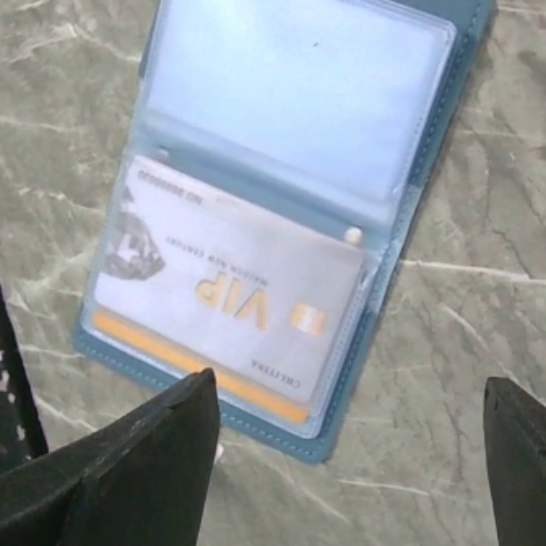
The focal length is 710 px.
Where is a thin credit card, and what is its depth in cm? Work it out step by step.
Location: (225, 290)
Opposite edges: (107, 240), (334, 338)
Size in the image = √((334 − 107)² + (338 − 240)²) = 247 px
True size ≈ 8.6 cm
Distance = focal length × true size ÷ size in the image = 710 × 8.6 ÷ 247 = 24.7 cm
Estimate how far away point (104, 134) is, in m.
0.25
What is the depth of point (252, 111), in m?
0.22
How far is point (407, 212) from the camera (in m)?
0.22
